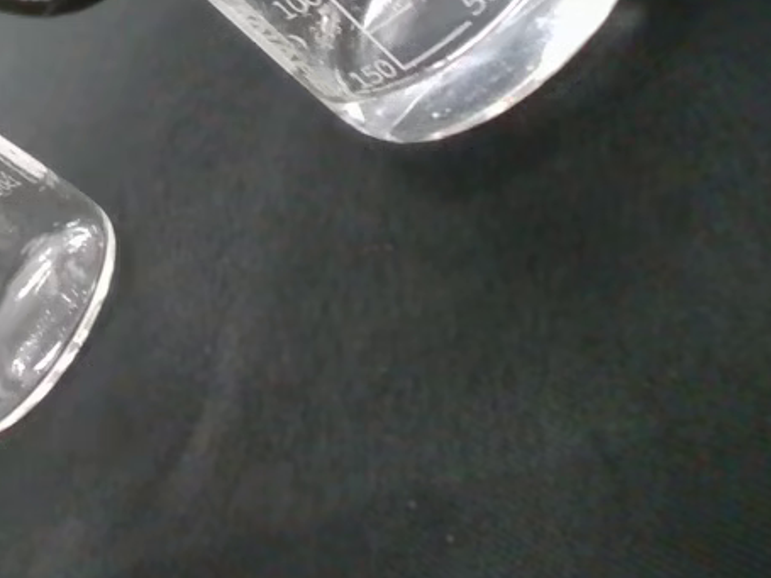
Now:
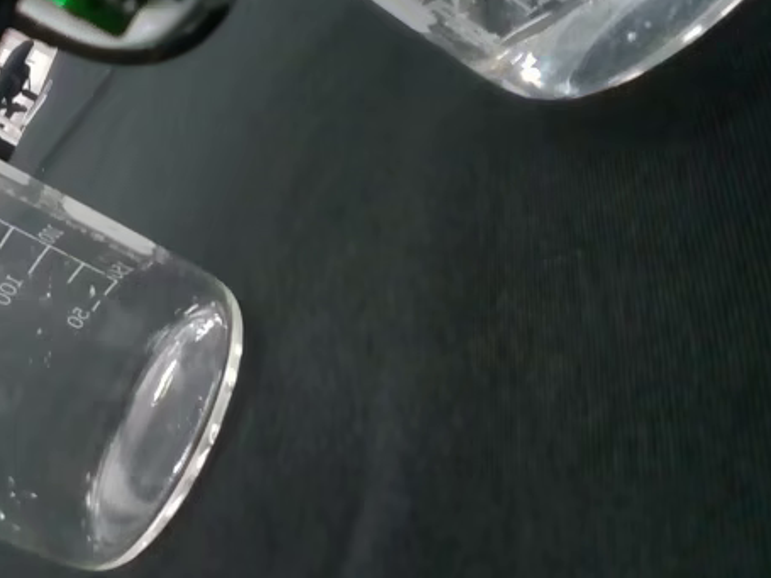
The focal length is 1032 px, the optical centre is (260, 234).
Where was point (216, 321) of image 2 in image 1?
[91, 240]
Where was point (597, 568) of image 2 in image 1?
[364, 473]
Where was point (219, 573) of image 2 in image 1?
[77, 450]
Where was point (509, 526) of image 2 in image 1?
[310, 438]
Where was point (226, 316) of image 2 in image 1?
[102, 237]
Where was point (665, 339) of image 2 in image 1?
[435, 322]
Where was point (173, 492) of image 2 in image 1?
[41, 381]
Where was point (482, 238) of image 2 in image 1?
[322, 217]
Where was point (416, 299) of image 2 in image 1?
[265, 255]
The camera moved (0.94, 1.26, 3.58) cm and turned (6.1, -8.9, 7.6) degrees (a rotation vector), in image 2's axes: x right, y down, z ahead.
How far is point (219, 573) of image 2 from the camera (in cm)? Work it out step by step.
Same point in image 1: (77, 450)
Lens distortion: small
Without the rotation = (77, 450) rotated by (-6.1, 8.9, -7.6) degrees = (274, 576)
Parallax in x = 274 - 219 = 55 px
Pixels from centre = 274 - 260 = 14 px
Depth = (focal length * move right - pixels from centre * move ahead) / parallax = (1032 * 0.94 - 14 * 3.58) / 55 = (970.08 - 50.12) / 55 = 919.96 / 55 = 16.7 cm
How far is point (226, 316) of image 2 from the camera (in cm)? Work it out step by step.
Same point in image 1: (102, 237)
Lens distortion: small
Without the rotation = (102, 237) rotated by (-6.1, 8.9, -7.6) degrees = (272, 357)
Parallax in x = 272 - 226 = 46 px
Pixels from centre = 272 - 260 = 12 px
Depth = (focal length * move right - pixels from centre * move ahead) / parallax = (1032 * 0.94 - 12 * 3.58) / 46 = (970.08 - 42.96) / 46 = 927.12 / 46 = 20.2 cm
